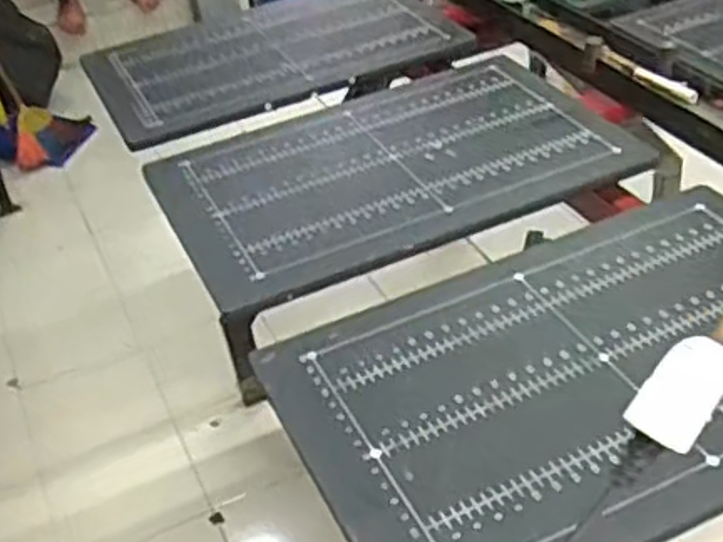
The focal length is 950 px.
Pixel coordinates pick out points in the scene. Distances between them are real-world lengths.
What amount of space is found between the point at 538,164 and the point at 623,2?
1.974 ft

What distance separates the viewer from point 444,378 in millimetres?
959

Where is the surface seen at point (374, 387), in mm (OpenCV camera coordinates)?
(13, 117, 956)

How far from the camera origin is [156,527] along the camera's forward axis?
217.1cm

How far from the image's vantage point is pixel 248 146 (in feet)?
4.704

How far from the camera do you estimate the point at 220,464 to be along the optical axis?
2.257 metres

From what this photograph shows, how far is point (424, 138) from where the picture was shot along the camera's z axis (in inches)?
54.75

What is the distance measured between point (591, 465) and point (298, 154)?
711mm

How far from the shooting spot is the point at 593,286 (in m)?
1.044

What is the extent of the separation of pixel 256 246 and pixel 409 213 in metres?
0.201

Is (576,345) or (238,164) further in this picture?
(238,164)

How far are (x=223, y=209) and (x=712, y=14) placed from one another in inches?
37.64

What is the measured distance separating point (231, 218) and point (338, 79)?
49.6 cm

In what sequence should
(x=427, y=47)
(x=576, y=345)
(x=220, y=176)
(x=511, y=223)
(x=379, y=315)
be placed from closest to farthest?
(x=576, y=345) → (x=379, y=315) → (x=511, y=223) → (x=220, y=176) → (x=427, y=47)

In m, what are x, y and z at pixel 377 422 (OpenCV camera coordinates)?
(0.015, 0.147, 0.916)

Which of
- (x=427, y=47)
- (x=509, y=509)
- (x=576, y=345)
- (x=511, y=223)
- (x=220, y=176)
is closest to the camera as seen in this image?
(x=509, y=509)

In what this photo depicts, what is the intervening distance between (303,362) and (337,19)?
3.395ft

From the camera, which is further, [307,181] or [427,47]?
[427,47]

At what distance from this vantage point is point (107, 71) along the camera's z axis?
173.9 cm

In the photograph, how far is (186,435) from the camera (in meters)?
2.334

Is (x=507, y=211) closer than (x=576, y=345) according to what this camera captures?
No

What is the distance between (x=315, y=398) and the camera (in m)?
0.950

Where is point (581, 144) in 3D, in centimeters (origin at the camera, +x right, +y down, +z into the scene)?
(30.6, -17.6, 132.4)
